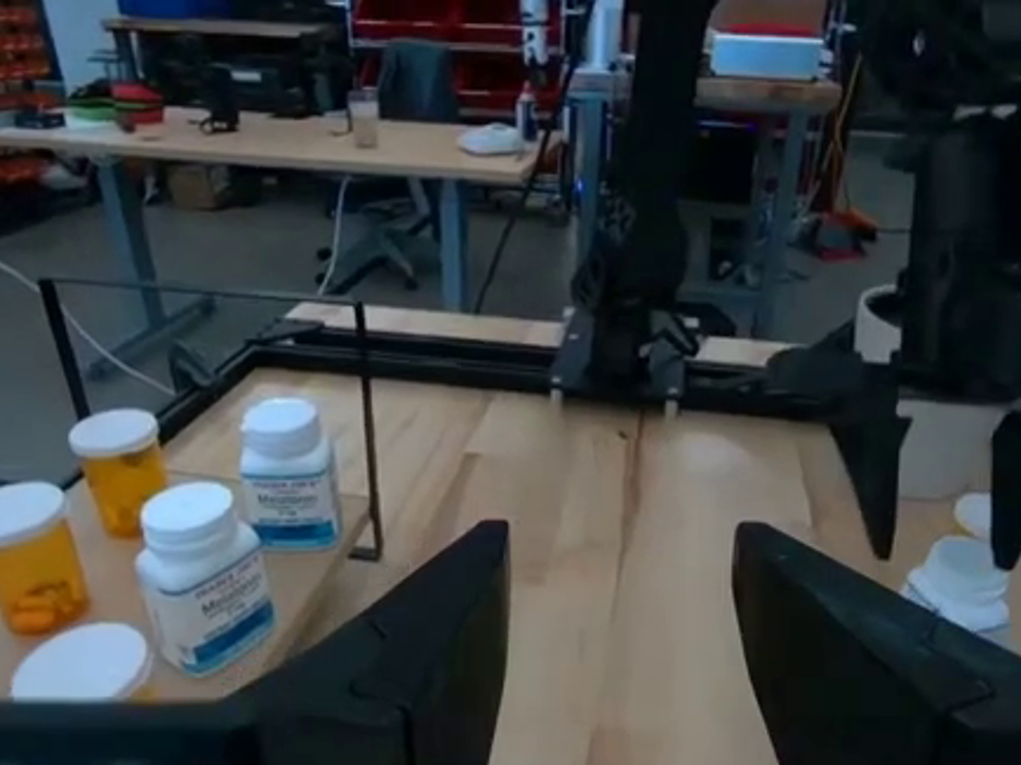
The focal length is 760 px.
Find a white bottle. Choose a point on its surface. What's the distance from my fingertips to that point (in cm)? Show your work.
Where the fingertips would meet: pixel (635, 564), depth ≈ 11.0 cm
White bottle: pixel (201, 573), depth ≈ 34.5 cm
Ahead = object depth - fingertip depth = 34.5 - 11.0 = 23.5 cm
Right of the fingertips ≈ -17.6 cm
Down from the fingertips ≈ 4.6 cm
Total distance = √(ahead² + right² + down²) = √(23.5² + (-17.6)² + 4.6²) = 29.7 cm
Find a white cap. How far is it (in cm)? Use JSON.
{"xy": [19, 509], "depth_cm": 36.7}
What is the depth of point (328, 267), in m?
3.47
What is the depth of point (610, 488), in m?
0.61
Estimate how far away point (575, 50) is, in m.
2.17
